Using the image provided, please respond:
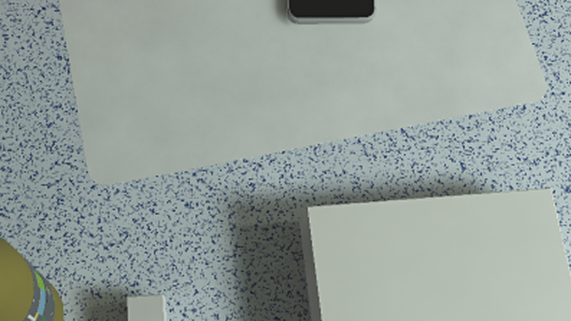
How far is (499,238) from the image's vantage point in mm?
581

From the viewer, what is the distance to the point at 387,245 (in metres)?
0.571

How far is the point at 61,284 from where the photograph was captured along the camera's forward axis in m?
0.582

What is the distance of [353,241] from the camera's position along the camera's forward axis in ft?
1.869

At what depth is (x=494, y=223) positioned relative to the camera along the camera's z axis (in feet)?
1.915

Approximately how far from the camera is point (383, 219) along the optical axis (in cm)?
57.6

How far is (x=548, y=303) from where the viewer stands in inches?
22.49

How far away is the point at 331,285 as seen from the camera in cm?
55.9
